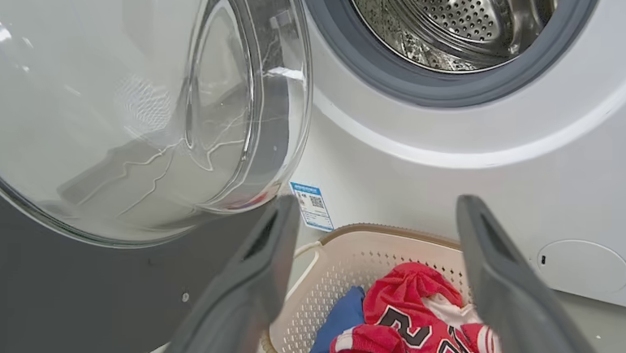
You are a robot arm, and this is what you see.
the spot at (327,324) depth (from camera) = 59.7 centimeters
camera depth of the spot at (495,270) = 8.0 centimeters
measured depth of the spot at (622,127) = 36.2 centimeters
the spot at (472,119) or the spot at (317,252) in front = the spot at (472,119)
the spot at (523,237) observed depth = 51.9 centimeters
the spot at (406,186) depth value = 58.6 centimeters
